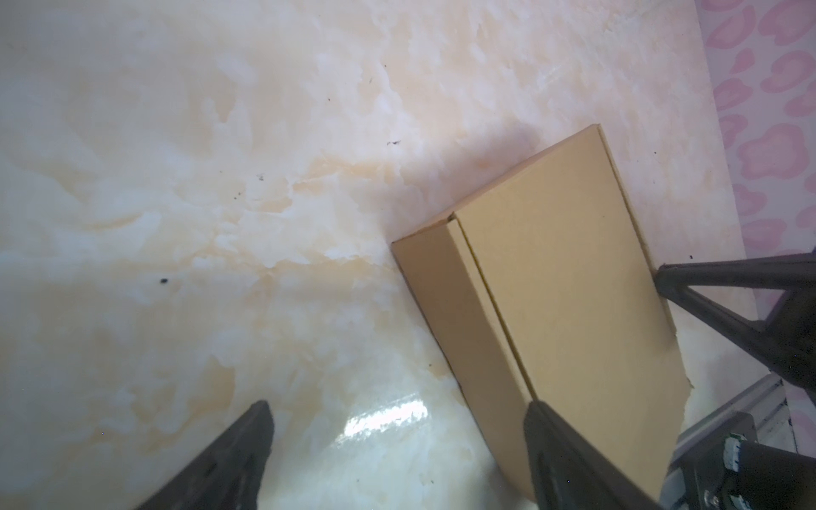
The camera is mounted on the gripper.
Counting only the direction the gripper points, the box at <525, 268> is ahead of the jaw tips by 0.055 meters.
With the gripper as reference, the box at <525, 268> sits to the right.
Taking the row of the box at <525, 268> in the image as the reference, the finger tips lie below it.
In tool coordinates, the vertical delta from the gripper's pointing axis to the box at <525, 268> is 0.022 meters up.
